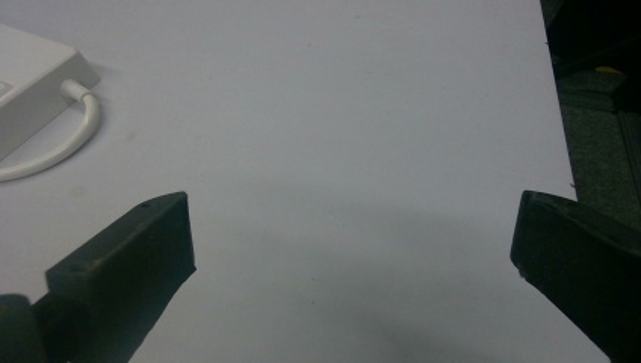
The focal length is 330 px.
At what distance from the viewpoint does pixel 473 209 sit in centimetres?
16.3

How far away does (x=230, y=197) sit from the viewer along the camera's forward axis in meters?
0.171

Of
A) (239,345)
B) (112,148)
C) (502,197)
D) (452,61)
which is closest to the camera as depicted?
(239,345)

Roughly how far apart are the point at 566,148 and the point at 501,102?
0.045m

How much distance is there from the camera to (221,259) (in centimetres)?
15.3

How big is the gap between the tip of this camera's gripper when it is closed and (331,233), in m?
0.049

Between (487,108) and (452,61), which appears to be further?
(452,61)

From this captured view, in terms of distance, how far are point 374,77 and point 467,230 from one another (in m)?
0.117

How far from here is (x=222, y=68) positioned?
0.231 m

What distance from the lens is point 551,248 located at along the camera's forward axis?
76 mm

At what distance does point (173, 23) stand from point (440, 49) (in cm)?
21.2

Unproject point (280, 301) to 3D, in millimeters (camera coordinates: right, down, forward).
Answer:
(-17, 52, 142)

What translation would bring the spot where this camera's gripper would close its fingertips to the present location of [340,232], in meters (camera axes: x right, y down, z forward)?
(0.001, 0.016, 0.046)

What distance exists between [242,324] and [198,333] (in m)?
0.018

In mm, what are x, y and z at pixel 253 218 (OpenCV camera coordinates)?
(-33, 18, 164)

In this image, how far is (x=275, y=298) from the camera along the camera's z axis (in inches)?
5.60

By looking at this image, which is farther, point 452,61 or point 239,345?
point 452,61

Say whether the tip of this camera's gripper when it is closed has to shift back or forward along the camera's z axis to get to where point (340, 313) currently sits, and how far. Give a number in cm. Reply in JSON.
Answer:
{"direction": "forward", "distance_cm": 2.6}

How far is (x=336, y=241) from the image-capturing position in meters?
0.156

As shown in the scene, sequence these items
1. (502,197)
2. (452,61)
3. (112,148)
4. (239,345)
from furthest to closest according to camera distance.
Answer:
(452,61) → (112,148) → (502,197) → (239,345)

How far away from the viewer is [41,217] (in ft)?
0.554

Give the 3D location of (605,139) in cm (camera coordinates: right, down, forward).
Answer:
(81.2, -12.0, 92.3)

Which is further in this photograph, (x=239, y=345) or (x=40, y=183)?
(x=40, y=183)

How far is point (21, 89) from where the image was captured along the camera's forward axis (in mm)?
189

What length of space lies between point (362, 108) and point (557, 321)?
5.65 inches

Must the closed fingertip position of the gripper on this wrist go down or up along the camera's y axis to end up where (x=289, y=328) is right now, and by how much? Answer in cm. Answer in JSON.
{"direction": "down", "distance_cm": 5.3}
